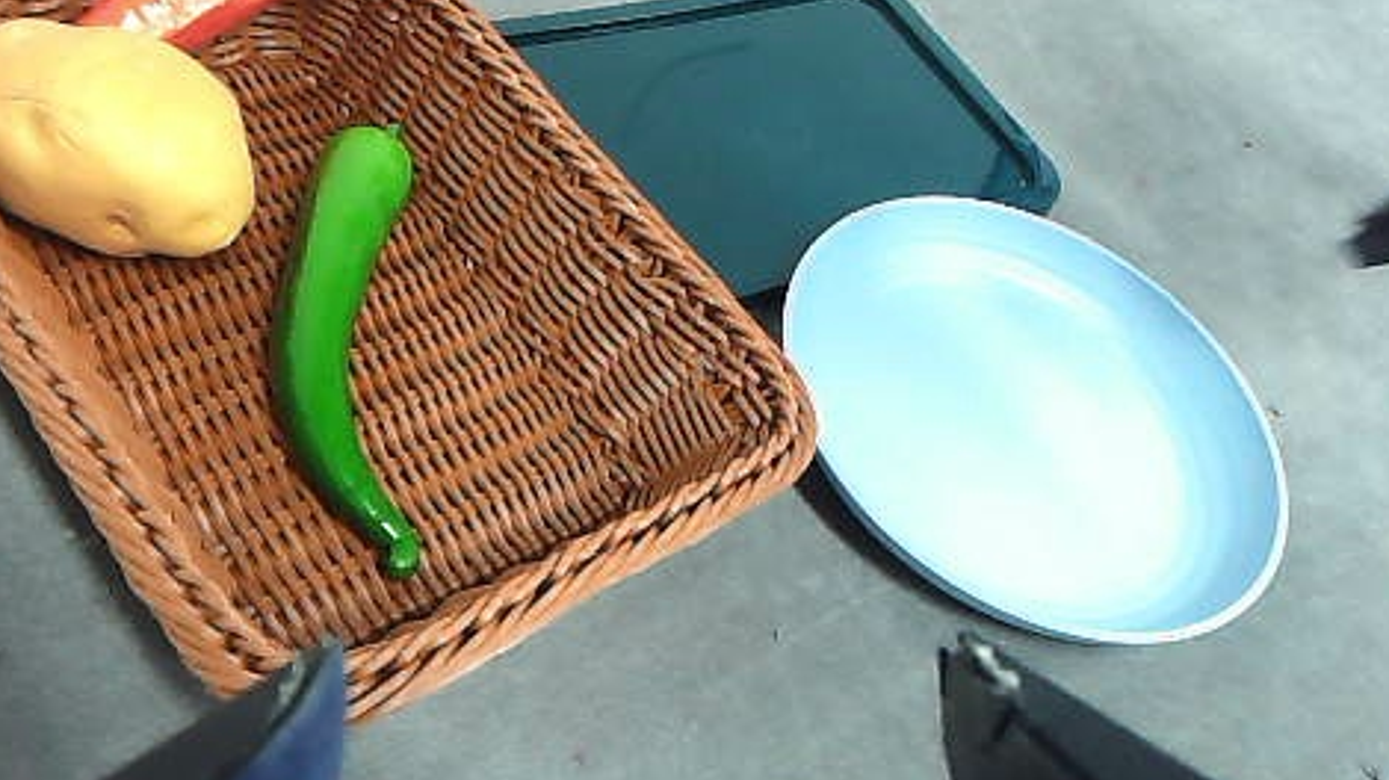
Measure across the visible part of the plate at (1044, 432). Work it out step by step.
True span ≈ 19.6 cm
Opposite edges: (808, 255), (1257, 592)
Apparent span = √((1257 − 808)² + (592 − 255)²) = 561 px
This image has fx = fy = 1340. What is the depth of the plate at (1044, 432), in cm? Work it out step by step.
Depth = focal length × true span / apparent span = 1340 × 19.6 / 561 = 46.8 cm
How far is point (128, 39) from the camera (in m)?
0.394
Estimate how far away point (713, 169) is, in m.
0.546
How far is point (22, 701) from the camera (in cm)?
34.6
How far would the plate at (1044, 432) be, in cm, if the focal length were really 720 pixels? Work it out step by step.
Depth = focal length × true span / apparent span = 720 × 19.6 / 561 = 25.2 cm
